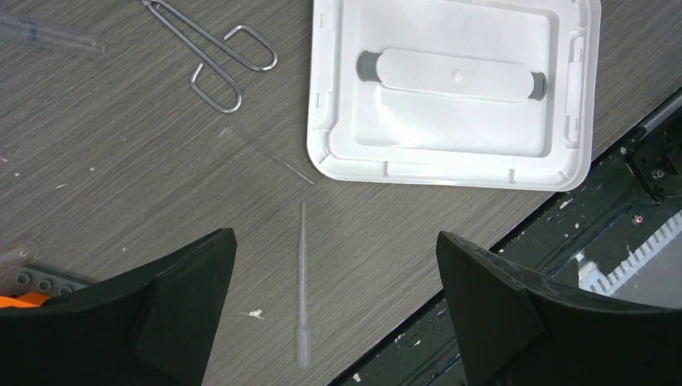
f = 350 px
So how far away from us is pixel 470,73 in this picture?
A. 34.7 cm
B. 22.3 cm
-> A
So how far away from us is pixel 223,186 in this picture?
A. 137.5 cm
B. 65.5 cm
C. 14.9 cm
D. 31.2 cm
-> D
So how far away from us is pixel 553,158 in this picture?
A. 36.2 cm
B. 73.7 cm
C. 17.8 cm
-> A
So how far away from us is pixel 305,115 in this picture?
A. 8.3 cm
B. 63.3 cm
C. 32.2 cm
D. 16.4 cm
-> C
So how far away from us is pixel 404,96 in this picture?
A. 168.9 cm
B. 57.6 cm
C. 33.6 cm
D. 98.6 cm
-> C
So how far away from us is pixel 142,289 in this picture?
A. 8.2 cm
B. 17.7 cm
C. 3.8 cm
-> A
